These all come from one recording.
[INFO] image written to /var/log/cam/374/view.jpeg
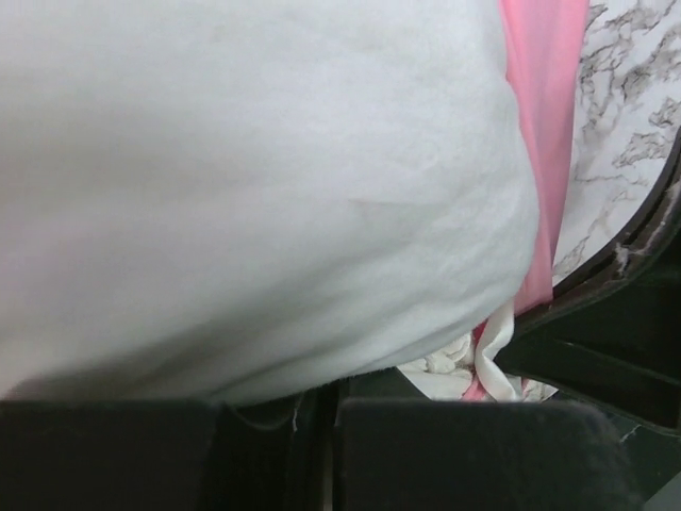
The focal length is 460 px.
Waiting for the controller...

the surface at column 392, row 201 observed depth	8 cm.
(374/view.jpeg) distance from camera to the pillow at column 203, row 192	7 cm.
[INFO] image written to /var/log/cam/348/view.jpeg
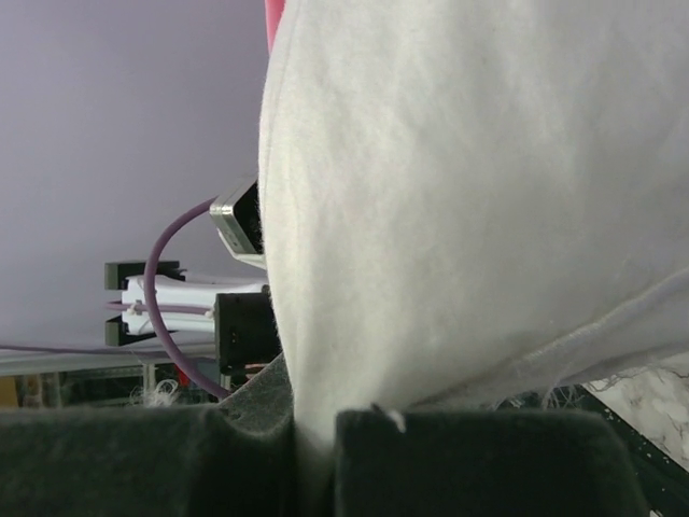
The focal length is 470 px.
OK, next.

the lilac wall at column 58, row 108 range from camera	70 cm.
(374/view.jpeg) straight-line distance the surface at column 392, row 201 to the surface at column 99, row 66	5 cm.
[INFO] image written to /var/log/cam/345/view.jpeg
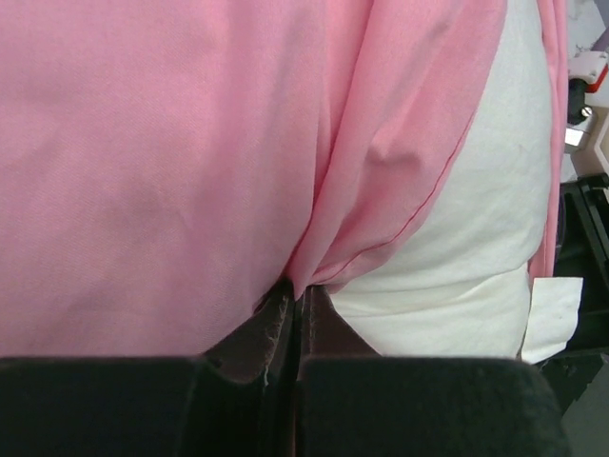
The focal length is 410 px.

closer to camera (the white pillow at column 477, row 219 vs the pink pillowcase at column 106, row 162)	The pink pillowcase.
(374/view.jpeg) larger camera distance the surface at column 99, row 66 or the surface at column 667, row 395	The surface at column 667, row 395.
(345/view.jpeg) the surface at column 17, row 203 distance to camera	12 cm.
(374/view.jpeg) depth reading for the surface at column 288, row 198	8 cm.
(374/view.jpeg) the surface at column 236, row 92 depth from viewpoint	8 cm.
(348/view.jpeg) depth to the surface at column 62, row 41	67 cm.
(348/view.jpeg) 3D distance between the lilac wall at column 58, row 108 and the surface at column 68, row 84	4 cm.
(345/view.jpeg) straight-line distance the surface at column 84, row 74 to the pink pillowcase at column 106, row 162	3 cm.
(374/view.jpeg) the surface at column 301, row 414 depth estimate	7 cm.
